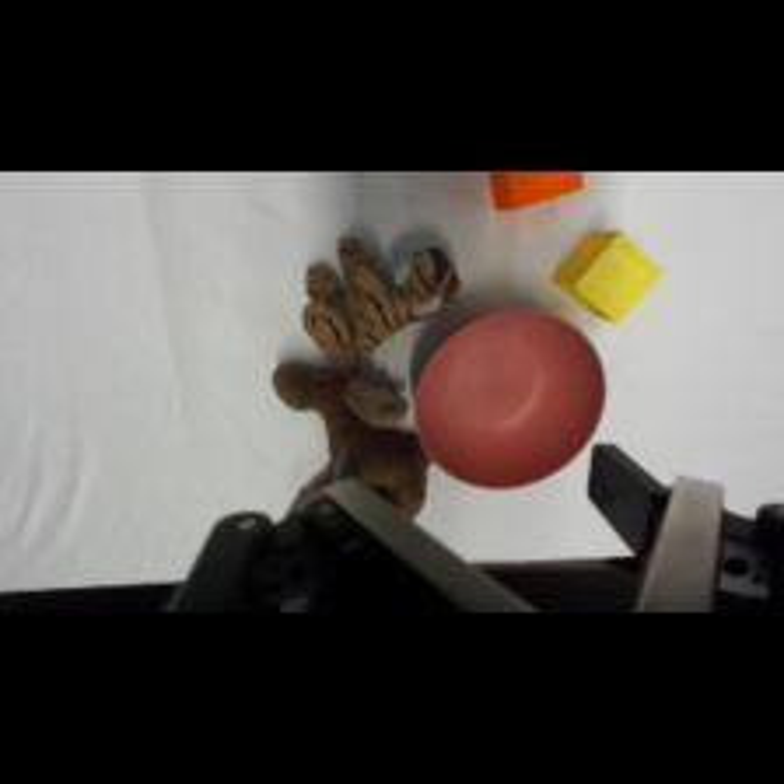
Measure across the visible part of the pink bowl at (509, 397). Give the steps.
Real size ≈ 17.3 cm
Edge pixels: (418, 400), (603, 400)
Size in pixels = 603 - 418 = 185 px
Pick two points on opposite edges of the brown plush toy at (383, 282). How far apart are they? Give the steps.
Real size ≈ 12.4 cm
Edge pixels: (308, 331), (434, 250)
Size in pixels = √((434 - 308)² + (331 - 250)²) = 150 px
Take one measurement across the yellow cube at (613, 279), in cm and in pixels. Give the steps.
Real size ≈ 6.7 cm
Edge pixels: (579, 251), (638, 301)
Size in pixels = √((638 - 579)² + (301 - 251)²) = 77 px
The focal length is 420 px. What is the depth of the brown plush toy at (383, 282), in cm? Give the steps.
Depth = focal length · real size / size in pixels = 420 · 12.4 / 150 = 34.7 cm
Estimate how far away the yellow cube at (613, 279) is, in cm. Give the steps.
Depth = focal length · real size / size in pixels = 420 · 6.7 / 77 = 36.5 cm
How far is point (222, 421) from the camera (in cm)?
44.3
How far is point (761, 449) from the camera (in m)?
0.488
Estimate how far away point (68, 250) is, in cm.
37.6
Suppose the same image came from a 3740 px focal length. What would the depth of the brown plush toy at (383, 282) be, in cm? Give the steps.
Depth = focal length · real size / size in pixels = 3740 · 12.4 / 150 = 309.2 cm
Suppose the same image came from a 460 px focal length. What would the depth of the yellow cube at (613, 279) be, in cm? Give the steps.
Depth = focal length · real size / size in pixels = 460 · 6.7 / 77 = 40.0 cm
